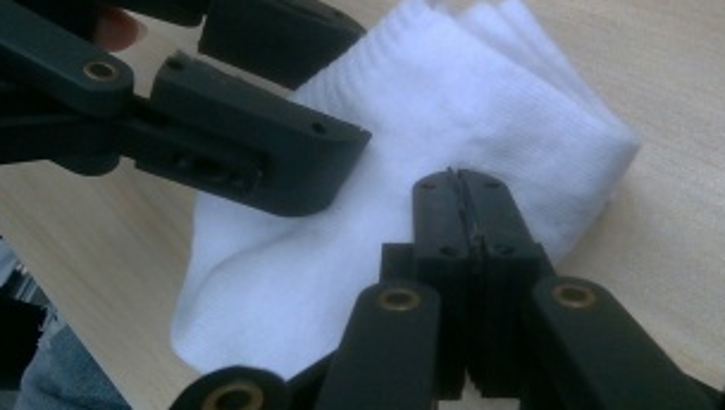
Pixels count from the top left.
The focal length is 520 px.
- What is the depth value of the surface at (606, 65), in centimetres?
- 12.8 centimetres
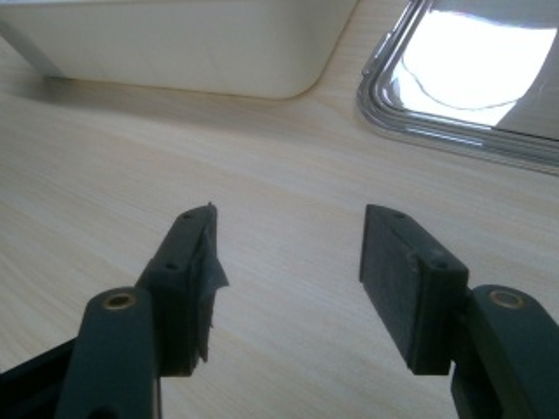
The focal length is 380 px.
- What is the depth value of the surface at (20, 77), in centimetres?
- 34.9 centimetres
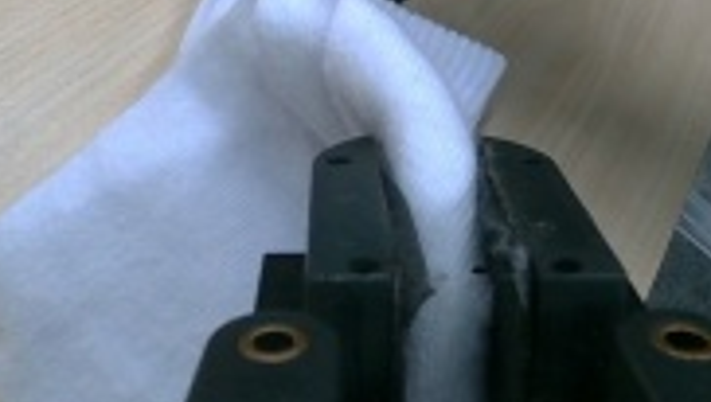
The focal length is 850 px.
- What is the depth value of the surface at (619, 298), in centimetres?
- 7.6 centimetres
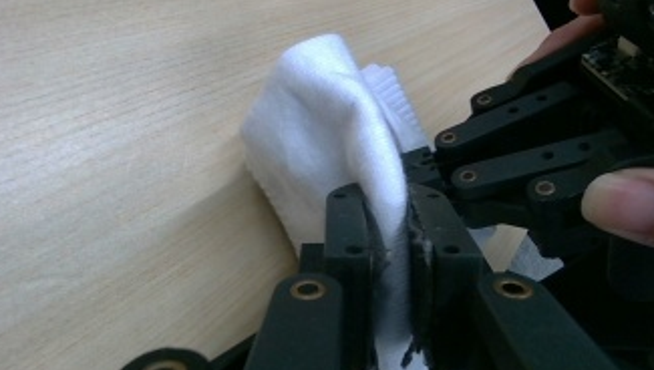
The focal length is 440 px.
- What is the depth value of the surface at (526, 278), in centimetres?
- 7.1 centimetres
